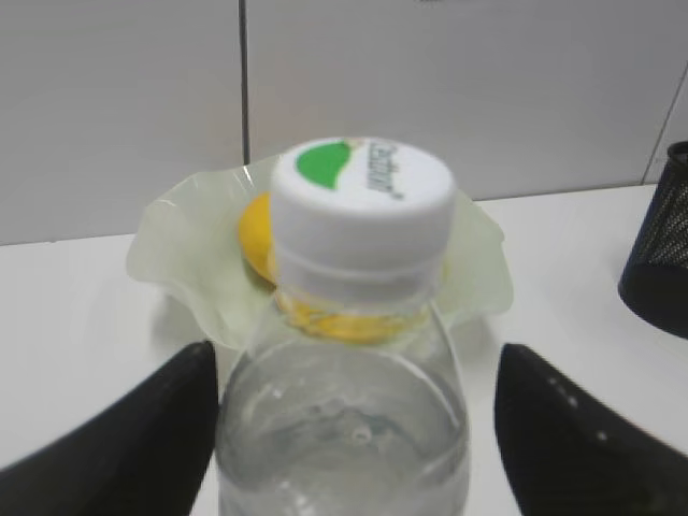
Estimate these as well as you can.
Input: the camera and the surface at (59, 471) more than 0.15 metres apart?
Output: No
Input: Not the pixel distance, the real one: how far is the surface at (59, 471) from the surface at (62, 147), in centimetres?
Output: 31.7 centimetres
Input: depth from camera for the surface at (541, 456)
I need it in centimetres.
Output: 9.6 centimetres
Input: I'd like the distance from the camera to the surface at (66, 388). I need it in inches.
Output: 10.3 inches
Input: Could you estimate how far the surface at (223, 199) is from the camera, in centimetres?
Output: 34.6 centimetres
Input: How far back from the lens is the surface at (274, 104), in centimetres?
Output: 36.7 centimetres
